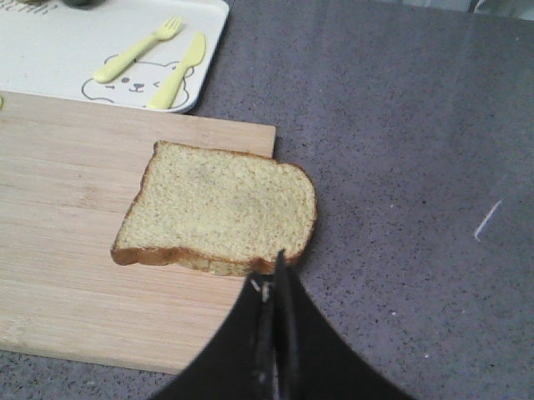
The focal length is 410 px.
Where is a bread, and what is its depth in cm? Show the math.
Location: (218, 212)
Endpoints: (133, 201), (313, 228)
Span in pixels = √((313 − 133)² + (228 − 201)²) = 182 px
True span ≈ 13.9 cm
Depth = focal length × true span ÷ span in pixels = 410 × 13.9 ÷ 182 = 31.3 cm
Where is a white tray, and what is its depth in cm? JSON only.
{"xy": [54, 43], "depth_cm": 50.2}
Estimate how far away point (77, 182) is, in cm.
34.6
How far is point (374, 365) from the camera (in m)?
0.279
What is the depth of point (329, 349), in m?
0.075
